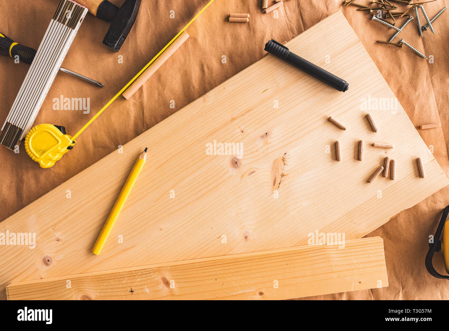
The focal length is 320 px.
Prompt: Let me check the distance from the wooden dowel pin seen at [155, 65] to the gold screw seen at [390, 43]. I need it in millimeters.
Response: 365 mm

Prompt: Depth of the black marker pen from the viewer? I need it in millimeters.
Response: 445 mm

Prompt: How far is the wooden dowel pin seen at [155, 65] from where the picture was taken? I need it in millimeters.
Response: 479 mm

Prompt: Please give distance of the second wooden plank seen at [227, 277] from the silver screw seen at [418, 20]. I need it in millimeters.
Response: 488 mm

Prompt: Depth estimate for the second wooden plank seen at [227, 277], please. I need it in millimeters.
Response: 434 mm

Prompt: What's the as-the-crow-flies distance from the black marker pen seen at [305, 66] to pixel [228, 25]? I need it in millimeters.
Response: 142 mm

Prompt: So how far is pixel [411, 52] from pixel [431, 247]? I need it in millimeters.
Response: 304 mm

Prompt: please estimate depth for the gold screw seen at [390, 43]
I need it in millimeters.
Response: 508 mm

